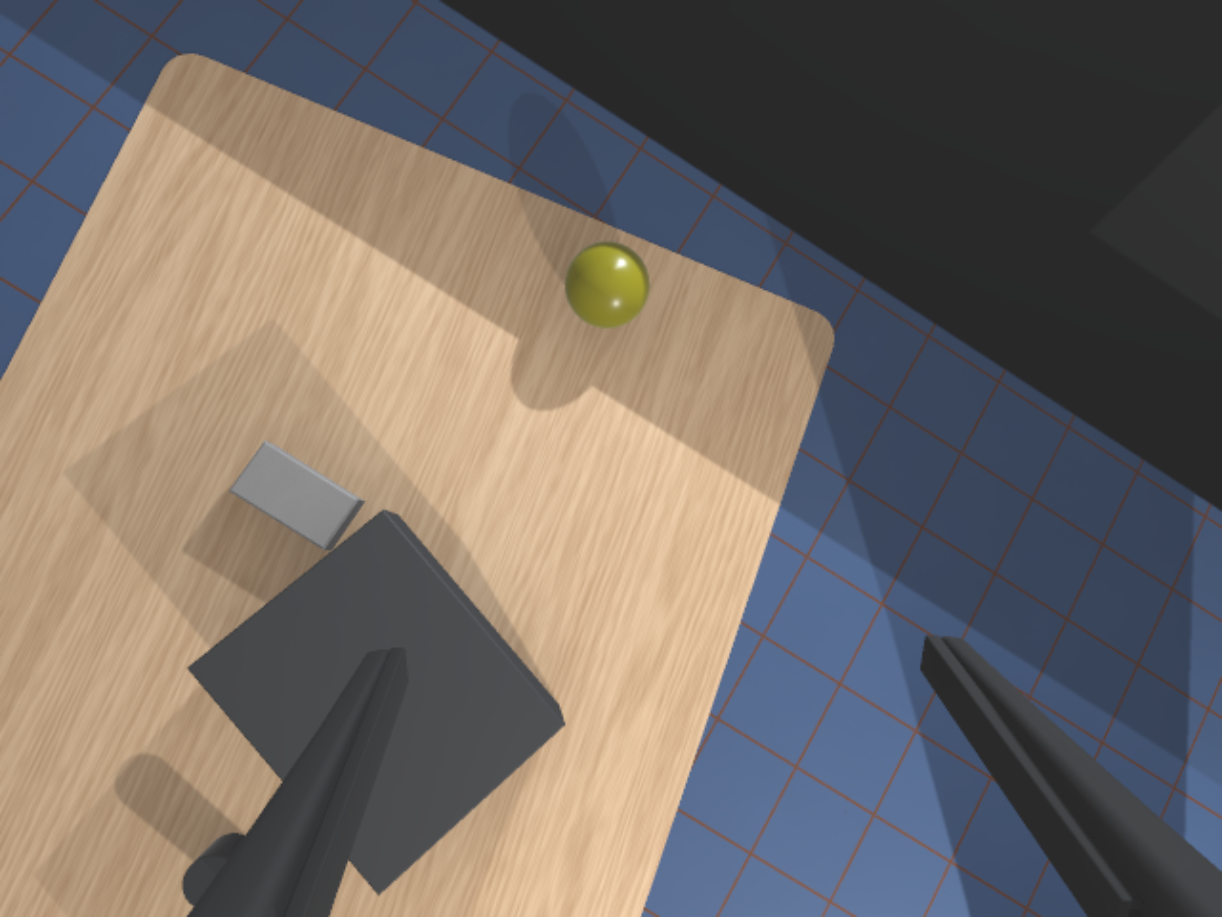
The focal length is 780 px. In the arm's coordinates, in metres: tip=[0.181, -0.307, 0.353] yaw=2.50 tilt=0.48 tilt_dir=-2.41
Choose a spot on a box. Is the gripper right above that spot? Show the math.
Box: pixel (443, 707)
Where the gripper would land: (549, 579)
Error right in the picture ≈ -0.048 m
Error up in the picture ≈ -0.051 m
Picture right, in the arm's axes = (cos(yaw), sin(yaw)) = (cos(2.50), sin(2.50)) = (-0.801, 0.598)
Picture up, in the arm's axes = (-sin(yaw), cos(yaw)) = (-0.598, -0.801)
Move = error right × picture right + error up × picture up = -0.048 × (-0.801, 0.598) + (-0.051) × (-0.598, -0.801) = (0.069, 0.012) m
New position = tip + move = (0.181, -0.307) + (0.069, 0.012) = (0.250, -0.295) m
Length of the move = √(0.069² + 0.012²) = 0.070 m
Lined up (within 0.02 m)? 0.070 ≥ 0.02, so no
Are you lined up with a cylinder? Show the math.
Cylinder: pixel (209, 866)
Where the gripper would land: (549, 579)
Error right in the picture ≈ -0.148 m
Error up in the picture ≈ -0.116 m
Picture right, in the arm's axes = (cos(yaw), sin(yaw)) = (cos(2.50), sin(2.50)) = (-0.801, 0.598)
Picture up, in the arm's axes = (-sin(yaw), cos(yaw)) = (-0.598, -0.801)
Move = error right × picture right + error up × picture up = -0.148 × (-0.801, 0.598) + (-0.116) × (-0.598, -0.801) = (0.188, 0.004) m
New position = tip + move = (0.181, -0.307) + (0.188, 0.004) = (0.369, -0.303) m
Length of the move = √(0.188² + 0.004²) = 0.188 m
Lined up (within 0.02 m)? 0.188 ≥ 0.02, so no
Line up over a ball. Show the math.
Ball: pixel (608, 285)
Where the gripper would land: (549, 579)
Error right in the picture ≈ 0.027 m
Error up in the picture ≈ 0.139 m
Picture right, in the arm's axes = (cos(yaw), sin(yaw)) = (cos(2.50), sin(2.50)) = (-0.801, 0.598)
Picture up, in the arm's axes = (-sin(yaw), cos(yaw)) = (-0.598, -0.801)
Move = error right × picture right + error up × picture up = 0.027 × (-0.801, 0.598) + 0.139 × (-0.598, -0.801) = (-0.105, -0.095) m
New position = tip + move = (0.181, -0.307) + (-0.105, -0.095) = (0.076, -0.402) m
Length of the move = √((-0.105)² + (-0.095)²) = 0.142 m
Already lined up (within 0.02 m)? 0.142 ≥ 0.02, so no
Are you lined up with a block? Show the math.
Block: pixel (296, 495)
Where the gripper would land: (549, 579)
Error right in the picture ≈ -0.118 m
Error up in the picture ≈ 0.043 m
Picture right, in the arm's axes = (cos(yaw), sin(yaw)) = (cos(2.50), sin(2.50)) = (-0.801, 0.598)
Picture up, in the arm's axes = (-sin(yaw), cos(yaw)) = (-0.598, -0.801)
Move = error right × picture right + error up × picture up = -0.118 × (-0.801, 0.598) + 0.043 × (-0.598, -0.801) = (0.069, -0.105) m
New position = tip + move = (0.181, -0.307) + (0.069, -0.105) = (0.250, -0.412) m
Length of the move = √(0.069² + (-0.105)²) = 0.126 m
Lined up (within 0.02 m)? 0.126 ≥ 0.02, so no
